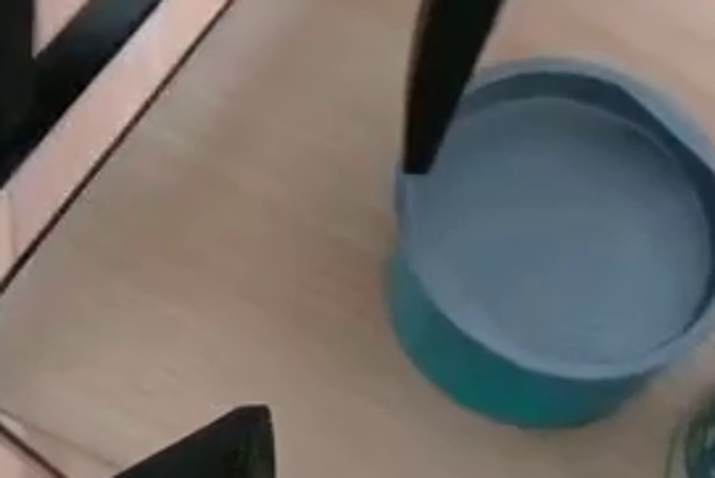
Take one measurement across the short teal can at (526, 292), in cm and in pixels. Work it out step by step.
Real size ≈ 7.1 cm
Edge pixels: (448, 395), (669, 106)
Size in pixels = √((669 - 448)² + (395 - 106)²) = 364 px
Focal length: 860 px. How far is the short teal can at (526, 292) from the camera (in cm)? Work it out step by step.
Depth = focal length · real size / size in pixels = 860 · 7.1 / 364 = 16.8 cm
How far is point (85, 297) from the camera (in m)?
0.168
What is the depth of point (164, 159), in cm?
18.3
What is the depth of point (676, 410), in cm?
17.7
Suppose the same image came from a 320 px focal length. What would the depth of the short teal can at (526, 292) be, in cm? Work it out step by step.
Depth = focal length · real size / size in pixels = 320 · 7.1 / 364 = 6.2 cm
